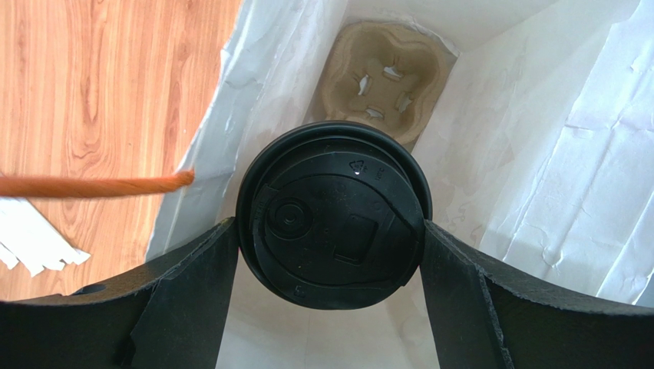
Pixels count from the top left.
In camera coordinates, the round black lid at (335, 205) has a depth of 5.2 in.
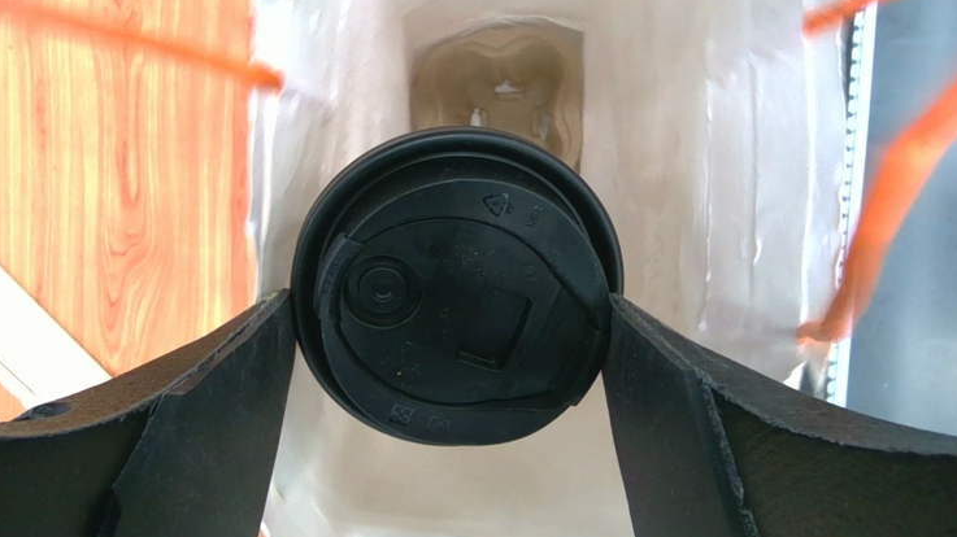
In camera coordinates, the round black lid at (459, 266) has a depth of 5.2 in.
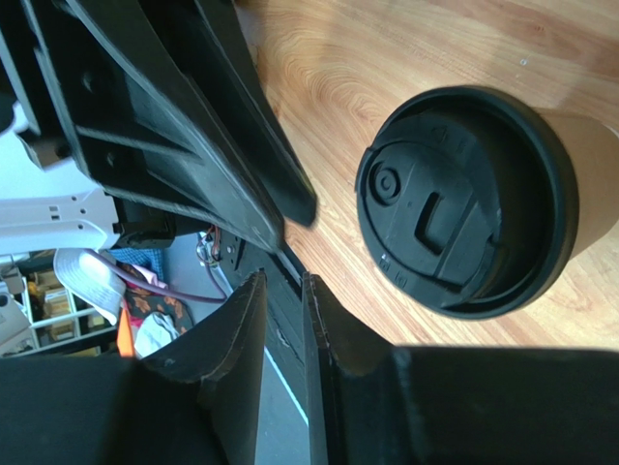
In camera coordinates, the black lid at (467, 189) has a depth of 5.3 in.
